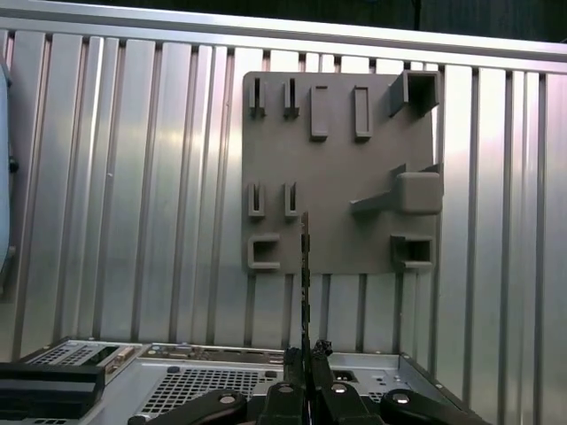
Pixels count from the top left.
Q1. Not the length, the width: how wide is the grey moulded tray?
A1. Around 199 mm.

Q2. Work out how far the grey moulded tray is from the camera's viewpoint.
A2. Around 376 mm.

